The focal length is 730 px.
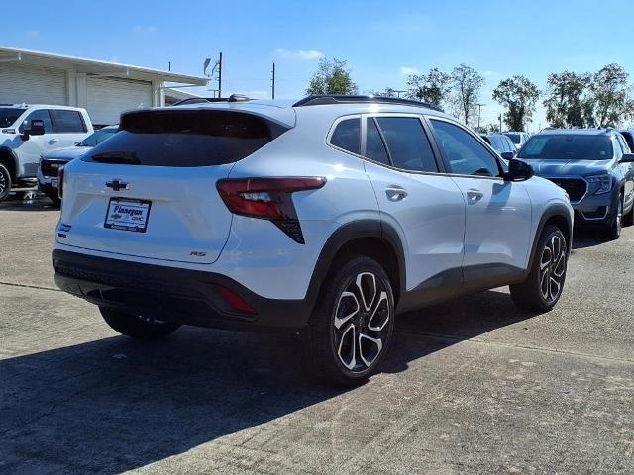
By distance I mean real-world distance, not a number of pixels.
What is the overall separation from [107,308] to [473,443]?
252 centimetres

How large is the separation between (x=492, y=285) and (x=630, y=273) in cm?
356

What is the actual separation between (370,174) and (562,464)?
78.4 inches

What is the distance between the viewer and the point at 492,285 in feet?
19.1

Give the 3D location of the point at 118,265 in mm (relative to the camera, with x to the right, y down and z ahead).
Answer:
(-1140, 162, 4168)

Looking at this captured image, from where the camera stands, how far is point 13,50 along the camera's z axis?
959 inches

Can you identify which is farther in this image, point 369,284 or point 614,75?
point 614,75

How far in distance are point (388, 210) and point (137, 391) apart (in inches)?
75.1

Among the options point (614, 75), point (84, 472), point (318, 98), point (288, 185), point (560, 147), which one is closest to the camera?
point (84, 472)

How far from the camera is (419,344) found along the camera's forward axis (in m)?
5.53

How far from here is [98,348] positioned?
17.4ft

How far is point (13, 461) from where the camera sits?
3.47 metres

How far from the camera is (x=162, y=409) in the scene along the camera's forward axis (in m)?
4.14

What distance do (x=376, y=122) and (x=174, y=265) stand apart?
1.76m

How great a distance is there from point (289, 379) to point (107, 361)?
1.31m

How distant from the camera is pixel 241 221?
12.7 feet

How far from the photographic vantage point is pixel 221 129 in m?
4.19

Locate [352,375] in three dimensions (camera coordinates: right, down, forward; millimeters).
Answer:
(216, 850, 4465)

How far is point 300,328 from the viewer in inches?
163

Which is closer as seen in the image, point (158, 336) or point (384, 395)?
point (384, 395)

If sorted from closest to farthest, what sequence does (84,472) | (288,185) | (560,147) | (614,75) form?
(84,472) → (288,185) → (560,147) → (614,75)

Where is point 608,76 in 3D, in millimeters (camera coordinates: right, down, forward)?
(19746, -10895, 49156)

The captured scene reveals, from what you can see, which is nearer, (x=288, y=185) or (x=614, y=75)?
(x=288, y=185)
